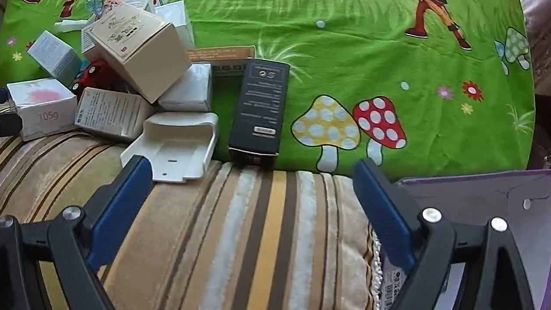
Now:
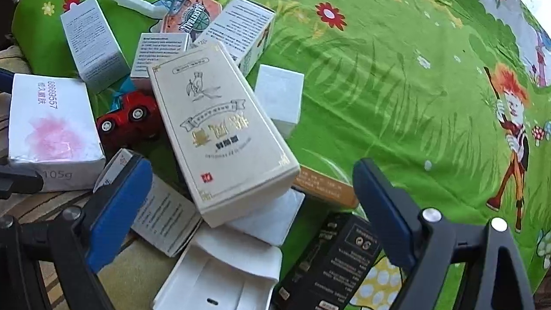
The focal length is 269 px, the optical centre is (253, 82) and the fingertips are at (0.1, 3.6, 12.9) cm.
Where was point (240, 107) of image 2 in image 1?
[136, 17]
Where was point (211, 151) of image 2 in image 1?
[124, 39]
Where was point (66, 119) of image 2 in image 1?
[47, 88]
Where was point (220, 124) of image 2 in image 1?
[127, 28]
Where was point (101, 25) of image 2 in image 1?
[56, 41]
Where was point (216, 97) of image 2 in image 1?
[124, 20]
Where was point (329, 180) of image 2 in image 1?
[224, 49]
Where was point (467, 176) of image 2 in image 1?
[371, 21]
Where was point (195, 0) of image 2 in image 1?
[110, 3]
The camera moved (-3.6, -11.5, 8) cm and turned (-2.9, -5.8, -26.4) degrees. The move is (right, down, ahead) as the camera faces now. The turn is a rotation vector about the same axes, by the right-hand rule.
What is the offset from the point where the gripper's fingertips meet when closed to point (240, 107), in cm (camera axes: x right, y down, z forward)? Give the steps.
In image 1: (136, 17)
Lens distortion: too large to triangulate
Estimated depth ≈ 13.8 cm
Right of the camera = (x − centre x) × depth ÷ focal length = (240 − 253) × 13.8 ÷ 269 = -0.7 cm
Down from the camera = (y − centre y) × depth ÷ focal length = (107 − 82) × 13.8 ÷ 269 = 1.3 cm
Offset = (right, down, depth) − fingertips = (-0.7, 1.3, 13.8) − (0.1, 3.6, 12.9) = (-0.8, -2.3, 0.9) cm
Between the fingers? no
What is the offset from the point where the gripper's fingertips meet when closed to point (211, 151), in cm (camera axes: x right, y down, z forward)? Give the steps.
In image 1: (124, 39)
Lens distortion: too large to triangulate
Estimated depth ≈ 12.2 cm
Right of the camera = (x − centre x) × depth ÷ focal length = (211 − 253) × 12.2 ÷ 269 = -1.9 cm
Down from the camera = (y − centre y) × depth ÷ focal length = (151 − 82) × 12.2 ÷ 269 = 3.1 cm
Offset = (right, down, depth) − fingertips = (-1.9, 3.1, 12.2) − (0.1, 3.6, 12.9) = (-2.0, -0.5, -0.7) cm
Between the fingers? maybe
